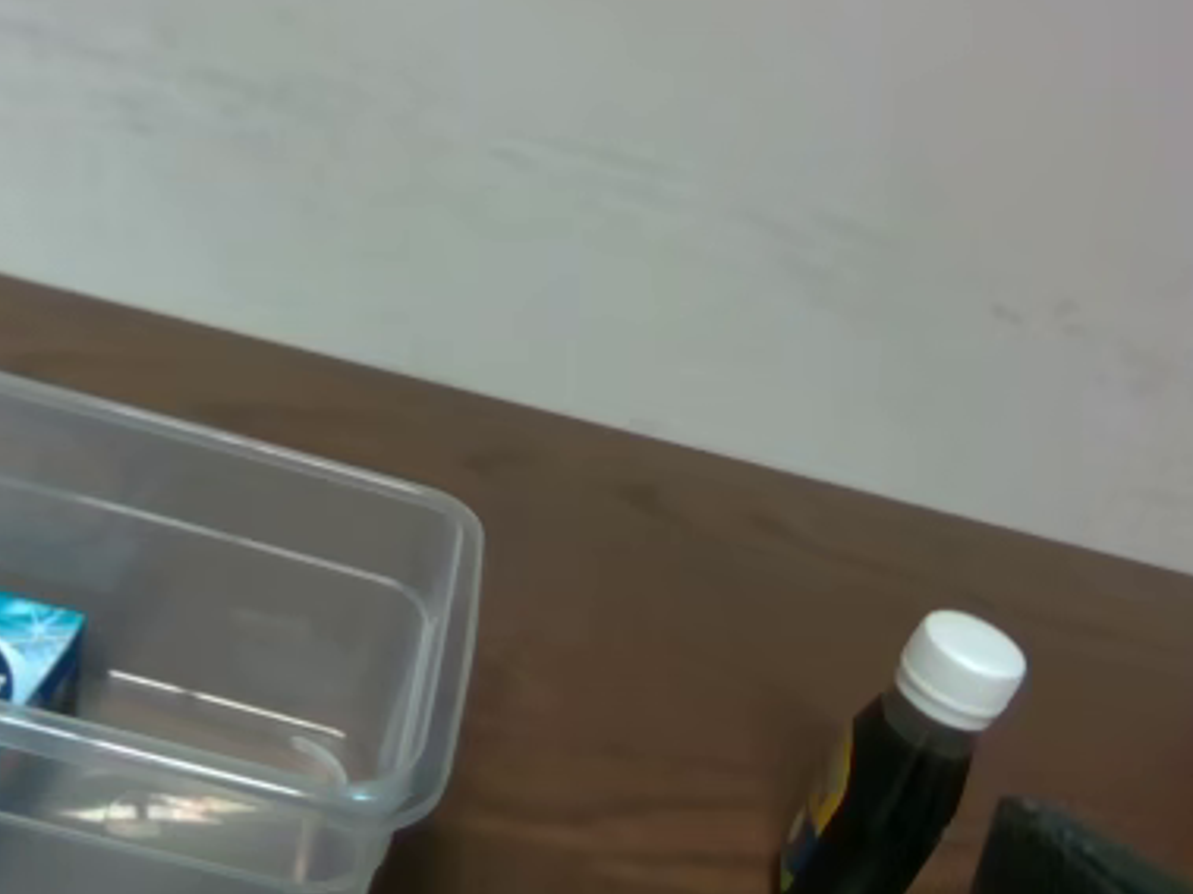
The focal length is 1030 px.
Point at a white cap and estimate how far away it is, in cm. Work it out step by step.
Pixel: (958, 662)
Edge pixels: (928, 716), (990, 624)
Apparent size = sqrt((990 - 928)**2 + (716 - 624)**2) = 111 px
Physical size ~ 3.2 cm
Depth = focal length * physical size / apparent size = 1030 * 3.2 / 111 = 29.7 cm
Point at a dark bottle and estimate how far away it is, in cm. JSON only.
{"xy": [873, 816], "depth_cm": 29.5}
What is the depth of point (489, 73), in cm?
52.9
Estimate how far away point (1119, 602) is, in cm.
59.6
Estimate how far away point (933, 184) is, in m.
0.546
